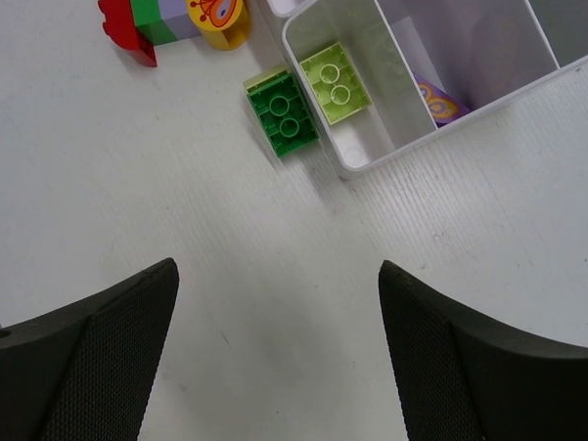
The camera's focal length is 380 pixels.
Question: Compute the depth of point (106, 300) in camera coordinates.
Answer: 9.9cm

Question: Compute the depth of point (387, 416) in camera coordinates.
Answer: 28.5cm

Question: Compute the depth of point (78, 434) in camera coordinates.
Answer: 8.1cm

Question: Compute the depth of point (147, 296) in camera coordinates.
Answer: 11.9cm

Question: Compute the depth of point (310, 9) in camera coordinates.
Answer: 21.2cm

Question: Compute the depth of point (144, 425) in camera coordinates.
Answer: 29.8cm

